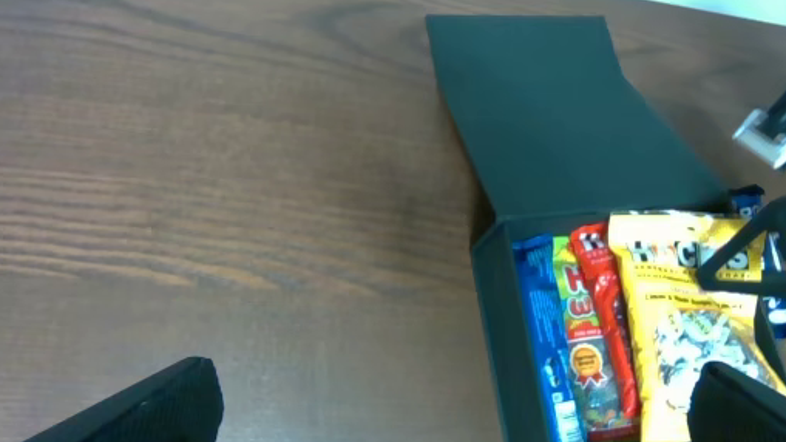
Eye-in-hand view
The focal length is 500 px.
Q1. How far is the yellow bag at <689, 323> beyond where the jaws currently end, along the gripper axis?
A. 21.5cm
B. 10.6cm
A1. A

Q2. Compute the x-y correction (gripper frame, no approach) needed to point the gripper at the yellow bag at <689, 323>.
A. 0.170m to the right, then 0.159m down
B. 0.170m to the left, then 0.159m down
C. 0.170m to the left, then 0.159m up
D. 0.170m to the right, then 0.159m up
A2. A

